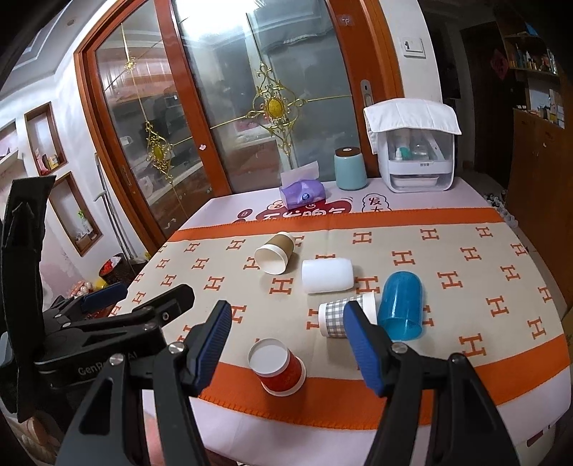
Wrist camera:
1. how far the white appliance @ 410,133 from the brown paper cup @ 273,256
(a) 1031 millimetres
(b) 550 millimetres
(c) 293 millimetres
b
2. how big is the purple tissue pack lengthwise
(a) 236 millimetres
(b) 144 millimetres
b
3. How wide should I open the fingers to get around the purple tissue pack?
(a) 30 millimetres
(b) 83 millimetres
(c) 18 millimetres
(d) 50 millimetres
b
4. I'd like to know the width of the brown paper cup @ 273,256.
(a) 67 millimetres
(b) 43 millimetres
a
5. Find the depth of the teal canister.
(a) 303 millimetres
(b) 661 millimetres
b
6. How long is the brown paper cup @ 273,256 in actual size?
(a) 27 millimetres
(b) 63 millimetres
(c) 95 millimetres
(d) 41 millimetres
c
